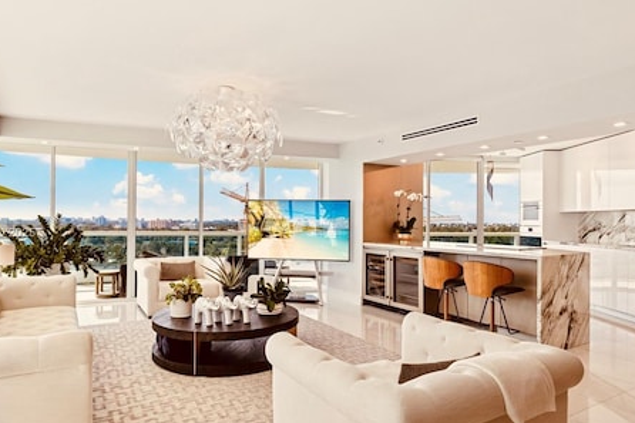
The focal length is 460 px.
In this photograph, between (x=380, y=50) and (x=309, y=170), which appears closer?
(x=380, y=50)

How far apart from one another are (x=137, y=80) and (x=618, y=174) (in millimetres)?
6274

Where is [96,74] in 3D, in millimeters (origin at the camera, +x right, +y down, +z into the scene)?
(-1934, -1186, 4076)

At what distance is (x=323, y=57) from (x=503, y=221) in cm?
573

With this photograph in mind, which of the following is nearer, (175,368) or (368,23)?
(368,23)

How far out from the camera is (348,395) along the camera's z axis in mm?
1702

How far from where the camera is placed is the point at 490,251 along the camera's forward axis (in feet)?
17.0

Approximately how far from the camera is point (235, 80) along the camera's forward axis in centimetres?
414

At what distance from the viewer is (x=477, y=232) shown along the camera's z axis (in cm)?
781

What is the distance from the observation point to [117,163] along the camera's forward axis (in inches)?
280

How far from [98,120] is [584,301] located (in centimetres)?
607

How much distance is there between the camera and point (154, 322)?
3.88 metres

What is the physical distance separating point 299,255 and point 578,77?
446 cm

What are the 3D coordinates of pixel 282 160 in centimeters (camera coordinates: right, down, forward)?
(-62, -88, 815)

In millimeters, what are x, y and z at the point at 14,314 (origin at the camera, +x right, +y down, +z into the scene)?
(-2670, 906, 4007)

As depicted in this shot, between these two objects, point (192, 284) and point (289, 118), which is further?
point (289, 118)

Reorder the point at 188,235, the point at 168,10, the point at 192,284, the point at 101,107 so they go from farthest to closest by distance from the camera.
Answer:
the point at 188,235, the point at 101,107, the point at 192,284, the point at 168,10

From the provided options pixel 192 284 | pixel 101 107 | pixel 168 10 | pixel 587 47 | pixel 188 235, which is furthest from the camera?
pixel 188 235

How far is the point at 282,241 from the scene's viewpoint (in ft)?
23.9

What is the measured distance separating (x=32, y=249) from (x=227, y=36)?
466 cm

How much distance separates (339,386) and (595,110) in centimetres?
360

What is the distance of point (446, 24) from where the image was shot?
121 inches

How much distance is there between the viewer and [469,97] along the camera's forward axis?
4.84 meters
